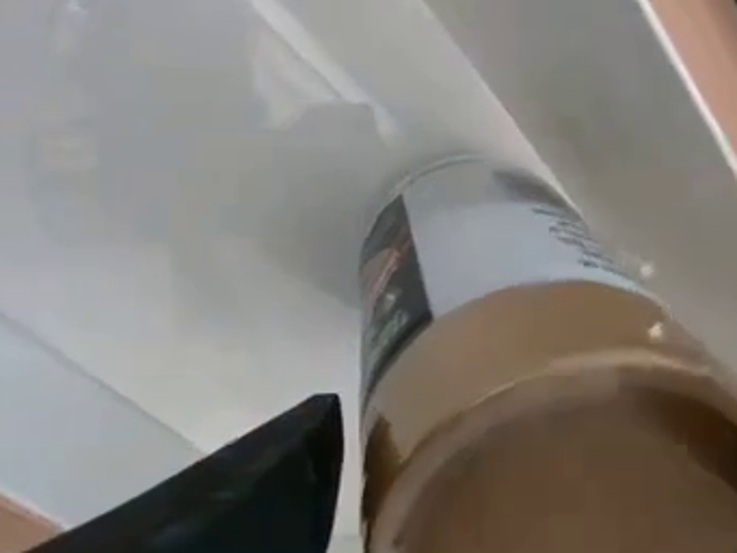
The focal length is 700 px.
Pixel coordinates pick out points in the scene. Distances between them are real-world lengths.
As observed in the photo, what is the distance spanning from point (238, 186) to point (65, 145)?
0.126ft

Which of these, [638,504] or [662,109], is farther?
[662,109]

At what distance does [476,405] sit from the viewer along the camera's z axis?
80 mm

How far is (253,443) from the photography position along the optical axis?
0.291 feet

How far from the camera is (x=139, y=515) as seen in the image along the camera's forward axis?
71mm

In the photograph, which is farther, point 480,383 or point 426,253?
point 426,253

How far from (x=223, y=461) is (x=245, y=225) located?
0.110 metres

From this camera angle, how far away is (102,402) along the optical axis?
187 mm

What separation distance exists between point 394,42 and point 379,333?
94mm

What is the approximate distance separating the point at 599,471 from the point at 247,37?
13.5 centimetres

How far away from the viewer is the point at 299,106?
0.595 feet

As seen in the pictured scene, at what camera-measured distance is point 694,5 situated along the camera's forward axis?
0.647 feet

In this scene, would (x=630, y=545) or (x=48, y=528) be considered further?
(x=48, y=528)

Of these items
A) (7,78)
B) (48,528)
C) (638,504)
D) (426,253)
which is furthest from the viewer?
(48,528)

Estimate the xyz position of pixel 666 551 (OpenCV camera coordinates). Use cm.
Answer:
(4.0, 3.7, 8.7)

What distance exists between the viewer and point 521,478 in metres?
0.083

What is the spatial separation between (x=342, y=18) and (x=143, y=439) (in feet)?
0.387

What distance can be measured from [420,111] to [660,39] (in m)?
0.080

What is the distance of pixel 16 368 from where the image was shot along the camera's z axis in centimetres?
17.7

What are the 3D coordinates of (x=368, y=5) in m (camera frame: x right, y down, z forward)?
(0.001, -0.066, 0.177)

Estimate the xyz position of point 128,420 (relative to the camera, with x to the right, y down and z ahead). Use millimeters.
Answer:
(-61, 37, 189)

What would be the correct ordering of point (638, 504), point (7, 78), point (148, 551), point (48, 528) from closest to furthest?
point (148, 551) → point (638, 504) → point (7, 78) → point (48, 528)

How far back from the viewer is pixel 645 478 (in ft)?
0.274
